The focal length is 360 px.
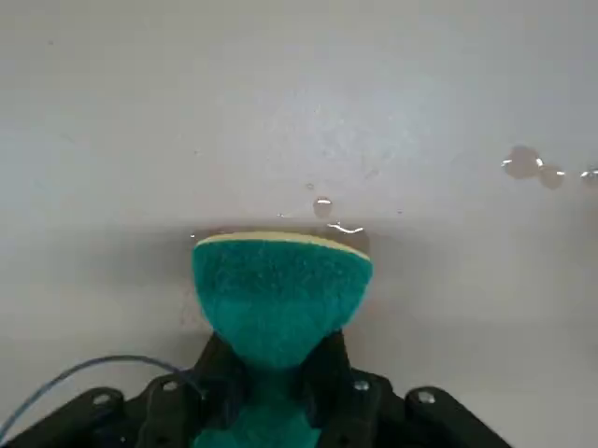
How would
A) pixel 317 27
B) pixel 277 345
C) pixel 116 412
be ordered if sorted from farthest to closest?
pixel 317 27, pixel 277 345, pixel 116 412

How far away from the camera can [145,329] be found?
19.6cm

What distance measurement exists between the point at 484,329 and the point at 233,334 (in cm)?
14.1

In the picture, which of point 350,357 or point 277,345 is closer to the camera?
point 277,345

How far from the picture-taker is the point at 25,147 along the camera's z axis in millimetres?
188

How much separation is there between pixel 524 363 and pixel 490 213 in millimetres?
85

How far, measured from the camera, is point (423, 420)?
0.091 metres

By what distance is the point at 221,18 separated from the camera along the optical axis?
0.594ft

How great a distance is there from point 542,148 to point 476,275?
73 millimetres

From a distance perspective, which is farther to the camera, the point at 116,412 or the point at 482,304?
the point at 482,304

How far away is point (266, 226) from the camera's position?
0.622 ft

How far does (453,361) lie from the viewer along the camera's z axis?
0.639ft

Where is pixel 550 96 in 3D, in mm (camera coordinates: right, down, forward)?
(126, -67, 182)

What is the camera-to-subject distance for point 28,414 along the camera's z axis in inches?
7.91

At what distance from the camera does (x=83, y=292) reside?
195 mm

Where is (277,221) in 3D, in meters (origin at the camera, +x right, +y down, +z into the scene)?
(-0.012, -0.003, 0.189)

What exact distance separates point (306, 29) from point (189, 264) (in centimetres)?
13.6

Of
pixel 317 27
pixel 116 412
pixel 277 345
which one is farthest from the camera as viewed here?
pixel 317 27

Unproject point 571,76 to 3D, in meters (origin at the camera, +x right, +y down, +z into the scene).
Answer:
(0.136, -0.077, 0.181)

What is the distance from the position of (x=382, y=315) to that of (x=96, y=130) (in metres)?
0.179

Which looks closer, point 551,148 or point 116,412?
point 116,412

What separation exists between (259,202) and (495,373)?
0.518 ft

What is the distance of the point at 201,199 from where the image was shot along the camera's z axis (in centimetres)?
18.9
